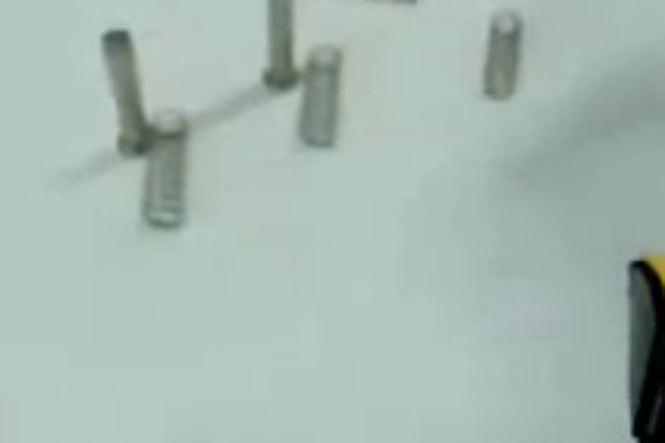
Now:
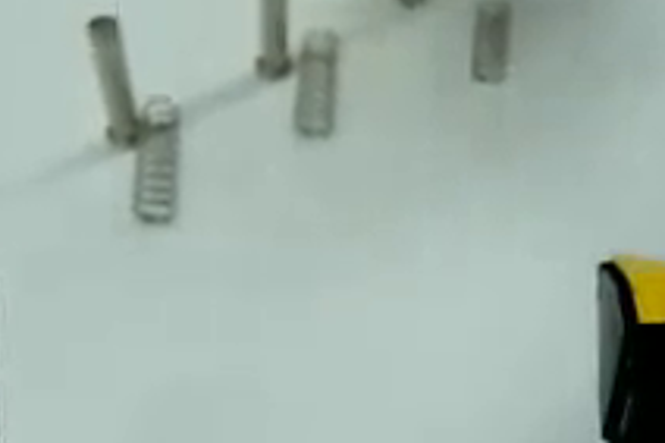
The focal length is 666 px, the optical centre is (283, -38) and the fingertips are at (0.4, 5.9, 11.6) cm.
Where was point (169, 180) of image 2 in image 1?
[179, 188]
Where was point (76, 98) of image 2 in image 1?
[88, 109]
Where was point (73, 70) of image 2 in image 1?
[86, 82]
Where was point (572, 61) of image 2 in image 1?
[581, 78]
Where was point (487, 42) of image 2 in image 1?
[499, 59]
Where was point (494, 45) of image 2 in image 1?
[505, 62]
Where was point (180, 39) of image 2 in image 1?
[190, 51]
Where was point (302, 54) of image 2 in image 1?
[308, 68]
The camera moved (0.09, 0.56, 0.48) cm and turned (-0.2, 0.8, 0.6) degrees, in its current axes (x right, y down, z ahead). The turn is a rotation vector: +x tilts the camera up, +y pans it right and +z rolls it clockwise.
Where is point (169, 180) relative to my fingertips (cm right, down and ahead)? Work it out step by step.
Match in image 1: (179, 188)
Lens distortion: too large to triangulate
Depth ≈ 23.8 cm
Right of the camera ≈ -4.2 cm
Down from the camera ≈ 8.2 cm
From the fingertips = (right, down, depth) - fingertips = (-4.2, 8.2, 23.8) - (0.4, 5.9, 11.6) = (-4.6, 2.3, 12.2) cm
Would closing now pinch that exact spot? no
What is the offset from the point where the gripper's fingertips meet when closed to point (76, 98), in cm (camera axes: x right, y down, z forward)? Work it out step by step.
Match in image 1: (88, 109)
Lens distortion: too large to triangulate
Depth ≈ 27.7 cm
Right of the camera ≈ -9.0 cm
Down from the camera ≈ 6.0 cm
From the fingertips = (right, down, depth) - fingertips = (-9.0, 6.0, 27.7) - (0.4, 5.9, 11.6) = (-9.4, 0.1, 16.1) cm
Would closing now pinch that exact spot? no
